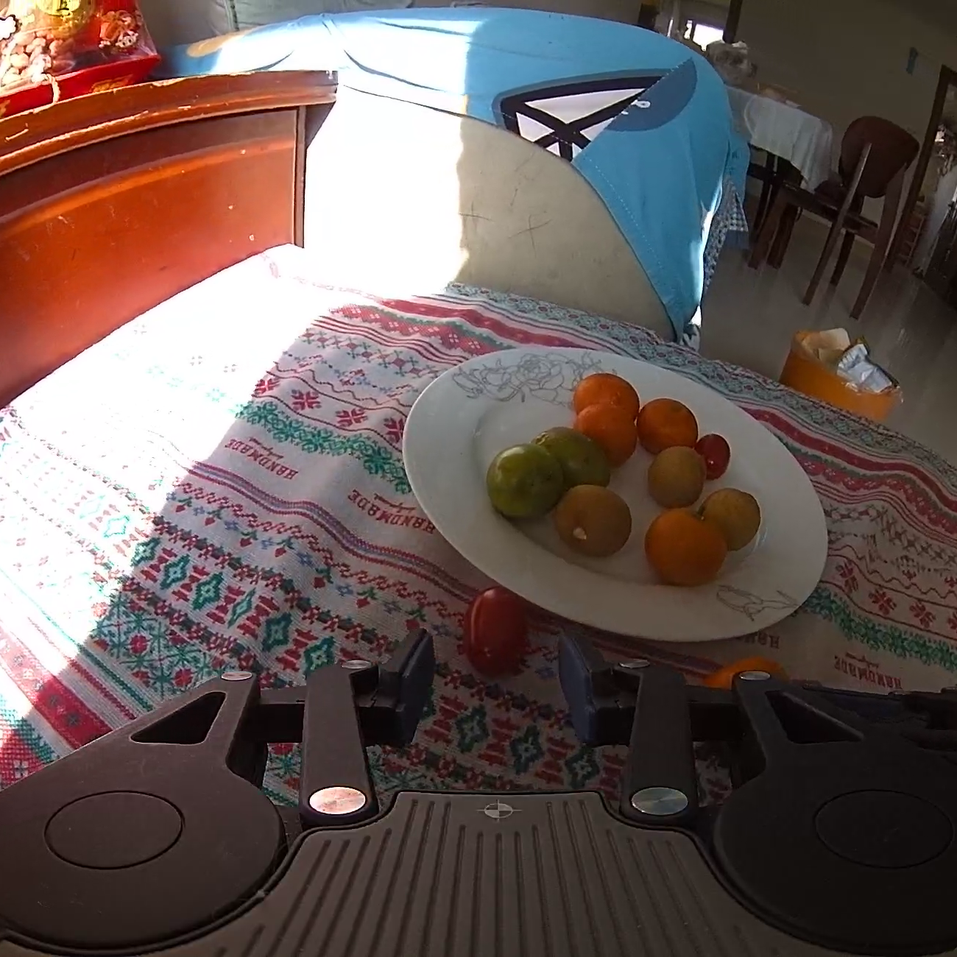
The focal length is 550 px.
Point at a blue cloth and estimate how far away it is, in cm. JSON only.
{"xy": [668, 151], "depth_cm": 28.7}
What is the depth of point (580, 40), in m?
0.26
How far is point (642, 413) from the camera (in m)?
0.26
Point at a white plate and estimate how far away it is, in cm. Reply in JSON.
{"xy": [492, 403], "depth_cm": 27.2}
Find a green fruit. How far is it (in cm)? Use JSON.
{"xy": [525, 480], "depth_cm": 20.2}
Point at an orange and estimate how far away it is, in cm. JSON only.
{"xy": [684, 546], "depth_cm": 19.2}
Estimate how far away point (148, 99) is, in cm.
19.2
